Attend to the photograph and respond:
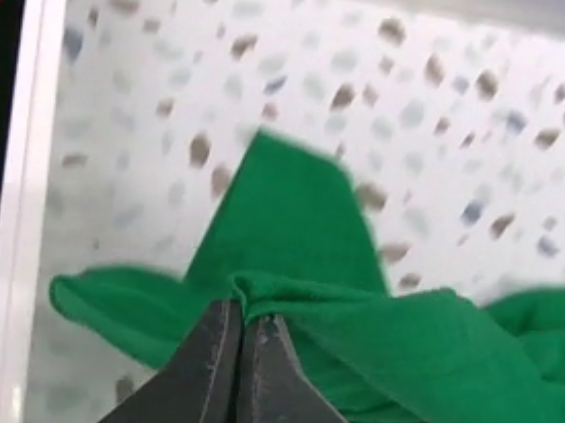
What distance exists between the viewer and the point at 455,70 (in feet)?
1.849

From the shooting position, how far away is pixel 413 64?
21.91 inches

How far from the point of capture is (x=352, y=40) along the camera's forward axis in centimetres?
55.0

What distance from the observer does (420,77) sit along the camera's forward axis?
1.820ft

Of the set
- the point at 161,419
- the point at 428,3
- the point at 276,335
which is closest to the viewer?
the point at 161,419

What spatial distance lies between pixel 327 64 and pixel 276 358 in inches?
17.41

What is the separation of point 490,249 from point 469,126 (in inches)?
3.48

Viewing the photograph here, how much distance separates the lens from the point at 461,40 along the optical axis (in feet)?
1.885

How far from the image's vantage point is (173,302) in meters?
0.437

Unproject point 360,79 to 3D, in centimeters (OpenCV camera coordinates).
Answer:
(5.3, -9.0, 54.1)

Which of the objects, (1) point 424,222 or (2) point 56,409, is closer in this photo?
(2) point 56,409

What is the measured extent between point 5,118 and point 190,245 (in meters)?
0.132

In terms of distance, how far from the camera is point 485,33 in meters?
0.583

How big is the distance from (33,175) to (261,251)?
0.630 ft

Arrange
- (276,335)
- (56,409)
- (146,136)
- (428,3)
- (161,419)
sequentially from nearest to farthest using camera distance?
1. (161,419)
2. (276,335)
3. (56,409)
4. (146,136)
5. (428,3)

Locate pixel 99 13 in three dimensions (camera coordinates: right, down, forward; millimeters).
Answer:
(-116, -126, 506)

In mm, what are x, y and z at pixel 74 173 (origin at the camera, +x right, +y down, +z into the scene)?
(-121, -22, 468)

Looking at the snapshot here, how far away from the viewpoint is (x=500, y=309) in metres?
0.496

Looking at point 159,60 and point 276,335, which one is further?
point 159,60

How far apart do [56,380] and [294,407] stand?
36.1 centimetres

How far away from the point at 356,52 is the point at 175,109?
135 mm

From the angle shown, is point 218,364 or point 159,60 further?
point 159,60

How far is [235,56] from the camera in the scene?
0.521 meters
